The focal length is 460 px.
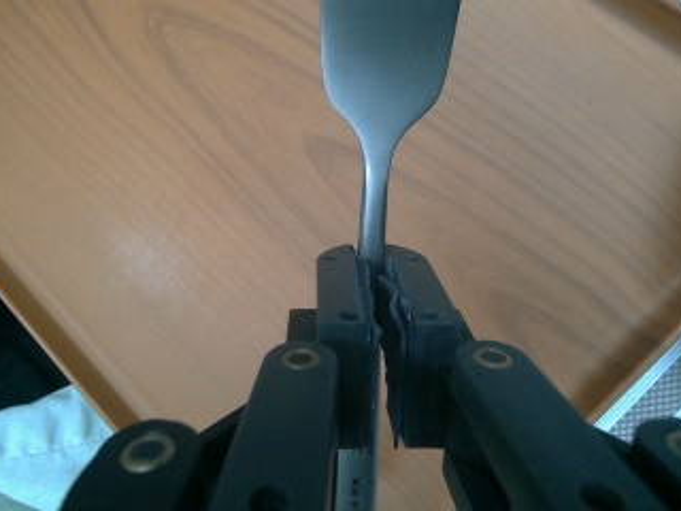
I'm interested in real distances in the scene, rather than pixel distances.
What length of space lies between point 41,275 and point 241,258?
10.7 centimetres

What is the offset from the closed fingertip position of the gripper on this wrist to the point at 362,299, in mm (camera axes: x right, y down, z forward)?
(-1, 2, -27)

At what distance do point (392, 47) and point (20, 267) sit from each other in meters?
0.223

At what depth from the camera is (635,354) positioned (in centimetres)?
16.5

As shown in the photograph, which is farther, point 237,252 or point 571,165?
point 237,252

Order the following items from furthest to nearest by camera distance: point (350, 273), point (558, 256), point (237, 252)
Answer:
point (237, 252)
point (558, 256)
point (350, 273)

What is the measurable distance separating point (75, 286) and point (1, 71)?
0.410 feet

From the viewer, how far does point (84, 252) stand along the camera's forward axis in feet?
0.719

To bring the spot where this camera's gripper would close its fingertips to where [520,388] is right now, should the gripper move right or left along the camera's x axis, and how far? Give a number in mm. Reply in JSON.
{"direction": "right", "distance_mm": 19}

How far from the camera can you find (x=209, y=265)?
206 mm

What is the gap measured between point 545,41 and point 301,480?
0.628 feet

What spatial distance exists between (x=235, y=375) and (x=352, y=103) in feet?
0.469

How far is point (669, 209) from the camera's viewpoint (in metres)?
0.170

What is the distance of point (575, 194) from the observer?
0.177 meters

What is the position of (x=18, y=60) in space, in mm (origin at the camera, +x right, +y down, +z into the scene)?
(-169, -102, 236)

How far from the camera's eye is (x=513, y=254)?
180mm

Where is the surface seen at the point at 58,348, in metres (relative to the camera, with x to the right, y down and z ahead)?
(-0.130, 0.043, 0.209)

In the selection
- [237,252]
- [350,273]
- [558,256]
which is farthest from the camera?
[237,252]

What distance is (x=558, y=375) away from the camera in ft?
0.569

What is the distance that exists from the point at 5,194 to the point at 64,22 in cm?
9.4

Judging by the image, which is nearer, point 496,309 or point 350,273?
point 350,273

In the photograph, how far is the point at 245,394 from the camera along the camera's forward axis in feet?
0.651

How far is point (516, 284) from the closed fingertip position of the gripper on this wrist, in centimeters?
9.1

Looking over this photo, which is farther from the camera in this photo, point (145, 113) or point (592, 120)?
point (145, 113)

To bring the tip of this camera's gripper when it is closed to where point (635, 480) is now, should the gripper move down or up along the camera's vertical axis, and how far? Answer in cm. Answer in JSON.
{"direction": "down", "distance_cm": 1.7}

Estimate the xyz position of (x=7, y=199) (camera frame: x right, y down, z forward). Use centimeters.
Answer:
(-17.1, -2.9, 23.1)

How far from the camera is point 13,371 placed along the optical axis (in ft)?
0.843
